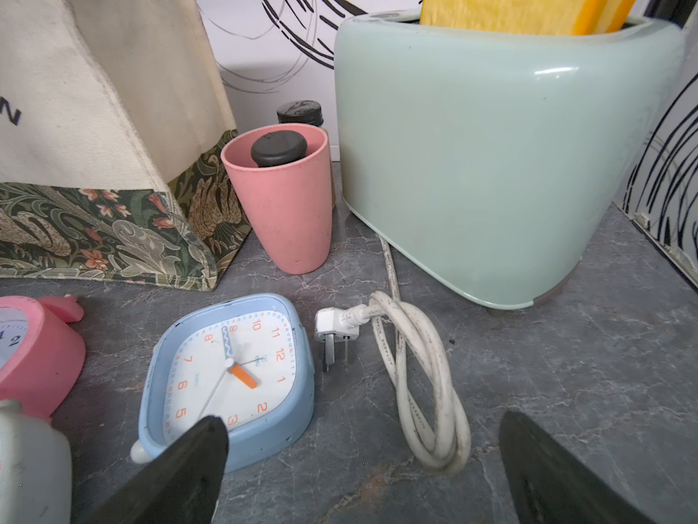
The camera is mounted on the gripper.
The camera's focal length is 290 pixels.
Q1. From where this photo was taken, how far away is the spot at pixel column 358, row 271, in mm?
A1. approximately 271 mm

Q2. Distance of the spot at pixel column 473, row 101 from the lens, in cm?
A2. approximately 15.4 cm

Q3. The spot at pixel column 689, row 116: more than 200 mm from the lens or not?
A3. yes

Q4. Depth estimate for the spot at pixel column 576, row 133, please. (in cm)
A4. approximately 13.8 cm

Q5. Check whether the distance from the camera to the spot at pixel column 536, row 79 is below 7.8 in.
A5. yes

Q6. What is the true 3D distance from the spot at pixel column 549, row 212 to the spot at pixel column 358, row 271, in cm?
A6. approximately 15.5 cm

